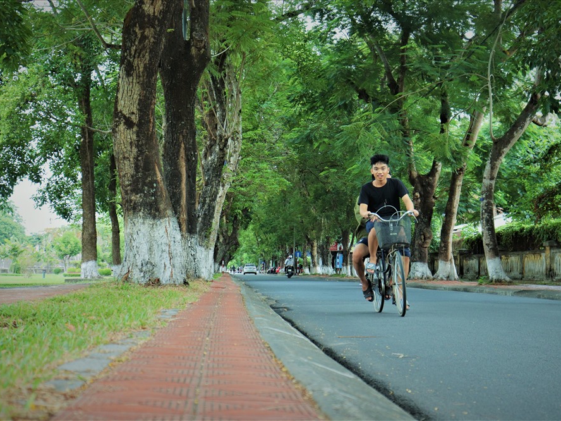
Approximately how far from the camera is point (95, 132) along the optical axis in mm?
29638

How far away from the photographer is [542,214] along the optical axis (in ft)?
65.4

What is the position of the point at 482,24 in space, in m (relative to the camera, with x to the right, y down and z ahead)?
(6.14, -5.62, 19.80)

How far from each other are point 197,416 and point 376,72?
70.1 ft

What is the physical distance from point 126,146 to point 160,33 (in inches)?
79.9

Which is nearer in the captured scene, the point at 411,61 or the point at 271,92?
the point at 411,61

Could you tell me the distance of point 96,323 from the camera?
5.71 m

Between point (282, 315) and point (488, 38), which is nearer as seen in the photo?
point (282, 315)

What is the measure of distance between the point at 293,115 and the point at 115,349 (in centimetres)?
2331

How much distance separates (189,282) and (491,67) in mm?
10180

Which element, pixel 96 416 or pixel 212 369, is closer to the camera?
pixel 96 416

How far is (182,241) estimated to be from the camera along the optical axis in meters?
14.4

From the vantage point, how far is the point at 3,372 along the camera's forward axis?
3173 millimetres

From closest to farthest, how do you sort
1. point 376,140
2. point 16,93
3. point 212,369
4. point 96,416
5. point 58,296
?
point 96,416, point 212,369, point 58,296, point 376,140, point 16,93

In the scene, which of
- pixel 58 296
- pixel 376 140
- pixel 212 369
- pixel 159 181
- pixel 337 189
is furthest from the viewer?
pixel 337 189

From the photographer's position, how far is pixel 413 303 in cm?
1231

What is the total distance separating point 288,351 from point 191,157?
39.4ft

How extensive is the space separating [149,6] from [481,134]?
66.8ft

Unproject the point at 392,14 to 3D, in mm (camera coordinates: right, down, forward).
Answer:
(3630, -6365, 21291)

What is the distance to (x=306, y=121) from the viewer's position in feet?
87.8

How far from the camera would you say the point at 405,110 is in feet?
70.3

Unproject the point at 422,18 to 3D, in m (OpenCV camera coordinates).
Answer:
(4.40, -5.92, 20.19)

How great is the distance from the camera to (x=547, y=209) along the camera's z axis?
19837 mm
